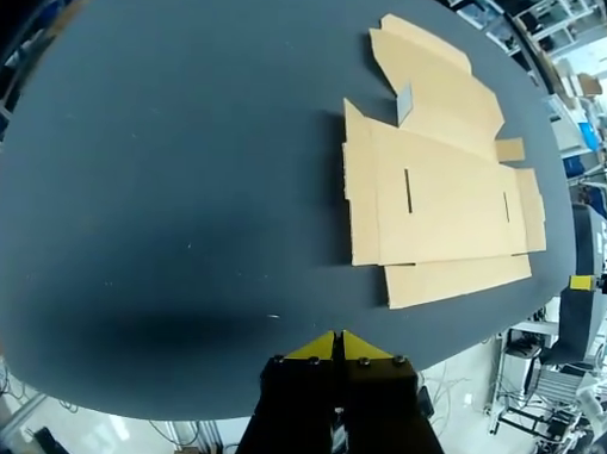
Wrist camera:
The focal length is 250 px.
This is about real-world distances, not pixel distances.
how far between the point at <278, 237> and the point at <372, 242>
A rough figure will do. 7 centimetres
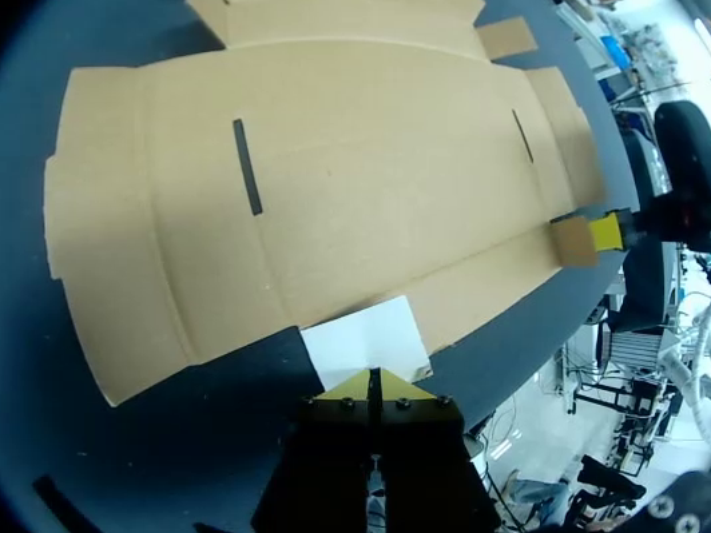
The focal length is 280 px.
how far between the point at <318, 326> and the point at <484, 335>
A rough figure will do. 10 centimetres
